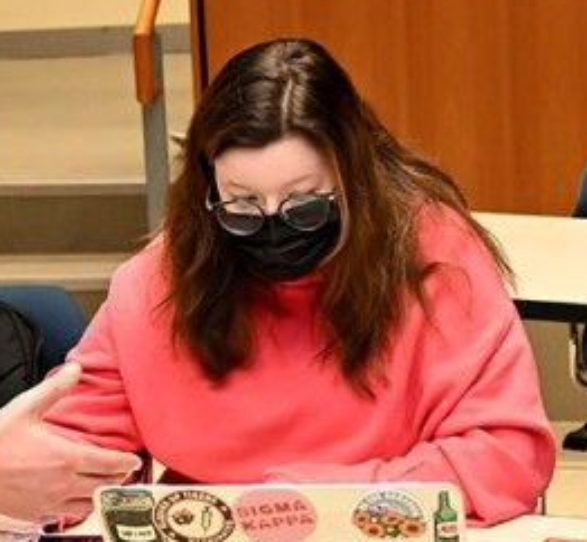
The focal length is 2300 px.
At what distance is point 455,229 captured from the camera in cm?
287

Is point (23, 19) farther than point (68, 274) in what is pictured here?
Yes

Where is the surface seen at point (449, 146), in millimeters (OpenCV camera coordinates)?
(366, -293, 5450)

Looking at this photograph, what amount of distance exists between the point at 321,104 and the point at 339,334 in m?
0.28

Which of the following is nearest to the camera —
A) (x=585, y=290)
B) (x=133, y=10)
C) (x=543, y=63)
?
(x=585, y=290)

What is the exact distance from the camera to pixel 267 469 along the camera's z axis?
279 cm

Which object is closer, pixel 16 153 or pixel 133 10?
pixel 16 153

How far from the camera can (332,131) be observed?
108 inches

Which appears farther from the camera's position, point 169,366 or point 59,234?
point 59,234

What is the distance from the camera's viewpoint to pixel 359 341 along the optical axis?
2762mm

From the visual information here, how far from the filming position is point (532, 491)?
272 centimetres

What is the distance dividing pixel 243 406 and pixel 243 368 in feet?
0.15

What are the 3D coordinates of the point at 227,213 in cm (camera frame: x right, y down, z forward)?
(-8, -7, 271)

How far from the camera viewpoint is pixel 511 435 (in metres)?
2.72

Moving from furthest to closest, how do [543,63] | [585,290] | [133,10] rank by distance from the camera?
[133,10] → [543,63] → [585,290]

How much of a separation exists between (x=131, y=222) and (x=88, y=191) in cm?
14

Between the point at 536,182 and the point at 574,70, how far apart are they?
0.28 meters

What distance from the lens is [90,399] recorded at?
9.49 feet

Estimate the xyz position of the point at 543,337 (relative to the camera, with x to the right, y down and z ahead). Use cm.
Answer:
(57, 15, 527)

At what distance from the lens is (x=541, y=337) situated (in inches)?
208

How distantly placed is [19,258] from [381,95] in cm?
119

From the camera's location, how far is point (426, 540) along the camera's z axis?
2.19 meters

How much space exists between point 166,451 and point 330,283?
0.31m
